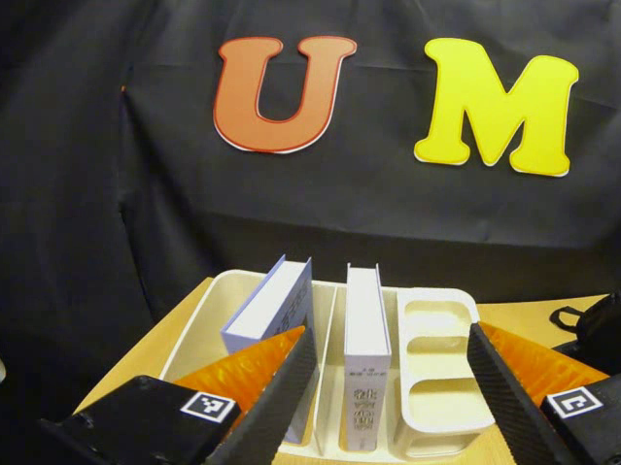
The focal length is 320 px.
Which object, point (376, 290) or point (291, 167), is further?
point (291, 167)

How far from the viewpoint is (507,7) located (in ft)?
1.233

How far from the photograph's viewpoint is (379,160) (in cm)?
56.0

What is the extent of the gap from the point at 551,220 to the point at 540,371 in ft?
1.955

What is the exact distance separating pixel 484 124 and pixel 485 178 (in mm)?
122

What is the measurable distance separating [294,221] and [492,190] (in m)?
0.403

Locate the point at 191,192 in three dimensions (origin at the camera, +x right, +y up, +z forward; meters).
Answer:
(-0.265, 0.089, 0.638)

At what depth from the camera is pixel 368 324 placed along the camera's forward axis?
22.1cm

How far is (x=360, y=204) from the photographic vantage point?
58.7 centimetres

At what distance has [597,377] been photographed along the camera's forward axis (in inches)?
2.39

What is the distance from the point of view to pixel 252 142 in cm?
58.6

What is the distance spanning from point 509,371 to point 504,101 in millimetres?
588

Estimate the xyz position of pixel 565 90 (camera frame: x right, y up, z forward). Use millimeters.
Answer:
(500, 326, 398)

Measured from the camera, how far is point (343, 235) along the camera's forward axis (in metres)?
0.606

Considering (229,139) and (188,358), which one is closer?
(188,358)

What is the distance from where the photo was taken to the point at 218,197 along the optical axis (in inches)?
24.84

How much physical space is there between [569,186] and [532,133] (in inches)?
6.27

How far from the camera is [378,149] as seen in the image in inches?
21.84

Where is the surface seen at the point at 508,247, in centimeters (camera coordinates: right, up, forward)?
(40.1, -4.5, 53.7)

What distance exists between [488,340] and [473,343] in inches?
0.56

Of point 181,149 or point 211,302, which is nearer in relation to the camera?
point 211,302
